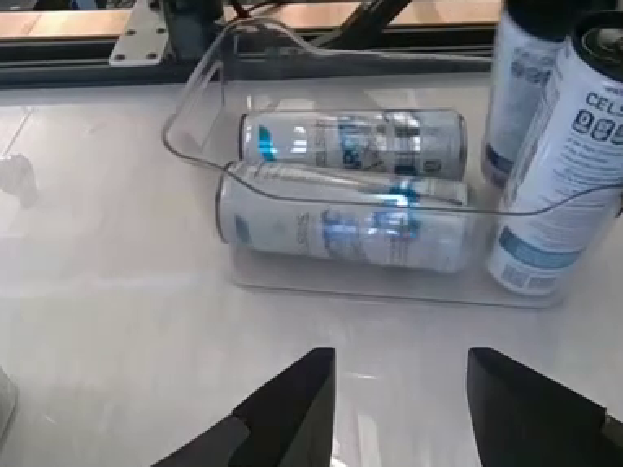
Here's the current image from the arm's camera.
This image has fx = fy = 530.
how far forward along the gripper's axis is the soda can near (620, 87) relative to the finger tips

roughly 5.7 in

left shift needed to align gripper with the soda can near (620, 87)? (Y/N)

N

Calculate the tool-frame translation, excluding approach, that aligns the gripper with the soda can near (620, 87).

right 4.0 in / up 2.2 in

